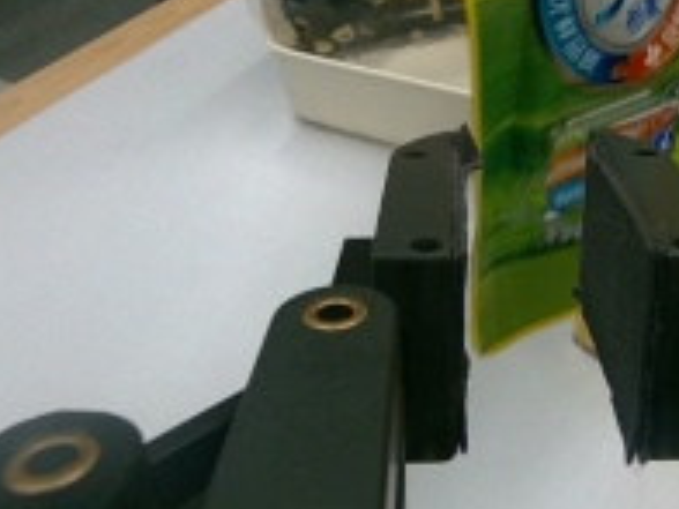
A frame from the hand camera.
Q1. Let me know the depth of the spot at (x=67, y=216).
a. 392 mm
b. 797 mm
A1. a

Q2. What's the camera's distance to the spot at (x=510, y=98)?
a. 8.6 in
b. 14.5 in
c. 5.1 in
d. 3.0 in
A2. c

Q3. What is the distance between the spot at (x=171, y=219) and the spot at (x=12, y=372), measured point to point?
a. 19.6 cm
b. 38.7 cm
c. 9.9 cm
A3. c

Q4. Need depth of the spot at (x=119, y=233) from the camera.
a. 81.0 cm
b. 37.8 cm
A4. b

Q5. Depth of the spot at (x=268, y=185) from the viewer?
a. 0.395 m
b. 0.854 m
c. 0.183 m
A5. a

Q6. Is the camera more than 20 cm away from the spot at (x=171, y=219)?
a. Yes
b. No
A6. a

